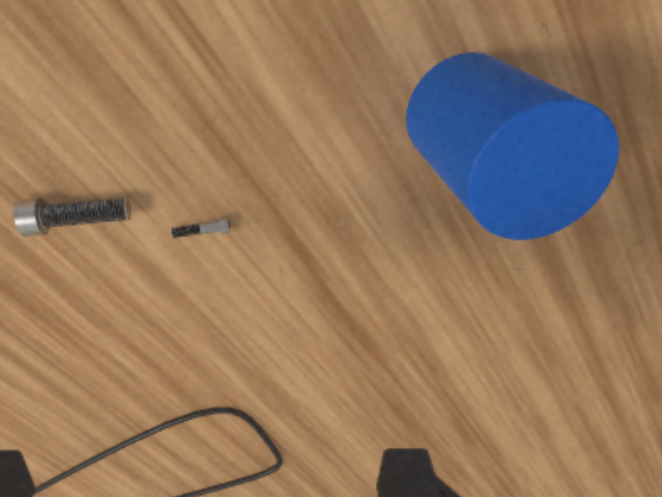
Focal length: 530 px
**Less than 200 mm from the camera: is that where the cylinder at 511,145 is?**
yep

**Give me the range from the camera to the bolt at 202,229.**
Depth: 179 mm.

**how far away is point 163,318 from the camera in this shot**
Estimated at 201 mm.

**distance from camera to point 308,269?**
Approximately 200 mm.

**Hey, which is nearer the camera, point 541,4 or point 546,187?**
It looks like point 546,187 is nearer.

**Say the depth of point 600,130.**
About 129 mm.

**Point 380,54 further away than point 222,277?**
nope

